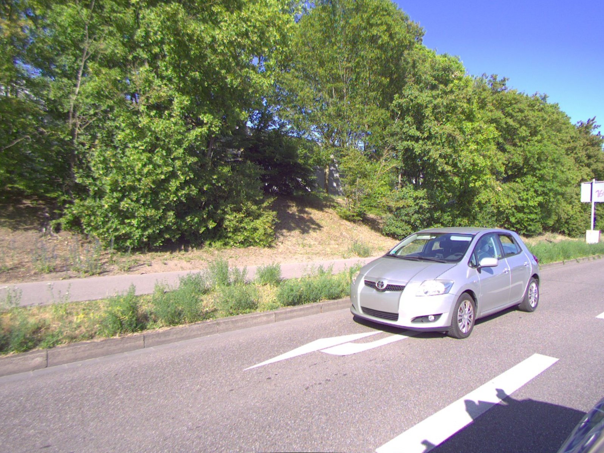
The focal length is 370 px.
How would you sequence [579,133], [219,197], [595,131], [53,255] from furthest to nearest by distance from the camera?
[595,131]
[579,133]
[219,197]
[53,255]

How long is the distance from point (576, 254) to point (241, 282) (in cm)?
1671

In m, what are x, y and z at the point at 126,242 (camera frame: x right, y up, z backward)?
(-4.40, -0.37, -9.40)

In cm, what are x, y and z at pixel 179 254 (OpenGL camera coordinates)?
(-329, -71, -1003)

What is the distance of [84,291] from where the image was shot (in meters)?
6.55

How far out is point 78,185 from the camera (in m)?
9.81

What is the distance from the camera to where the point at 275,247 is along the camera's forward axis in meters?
12.4

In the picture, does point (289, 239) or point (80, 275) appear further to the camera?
point (289, 239)

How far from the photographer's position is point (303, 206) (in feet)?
56.4

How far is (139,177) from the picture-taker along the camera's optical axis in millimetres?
9178

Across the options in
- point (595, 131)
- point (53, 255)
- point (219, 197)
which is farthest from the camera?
point (595, 131)

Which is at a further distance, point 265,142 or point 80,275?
point 265,142

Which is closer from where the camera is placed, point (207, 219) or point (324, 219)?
point (207, 219)

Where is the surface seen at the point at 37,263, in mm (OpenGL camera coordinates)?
(-5370, -724, -7629)

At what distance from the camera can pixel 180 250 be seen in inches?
408

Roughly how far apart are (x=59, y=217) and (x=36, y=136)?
6.41 ft

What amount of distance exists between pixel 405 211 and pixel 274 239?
709 centimetres

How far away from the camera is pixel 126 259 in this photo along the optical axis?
8785 millimetres

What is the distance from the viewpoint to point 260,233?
39.4 ft

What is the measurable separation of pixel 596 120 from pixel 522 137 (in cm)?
1714

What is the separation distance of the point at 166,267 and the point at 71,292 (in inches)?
110

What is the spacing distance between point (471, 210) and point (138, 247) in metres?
17.0

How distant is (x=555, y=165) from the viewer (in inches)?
1010
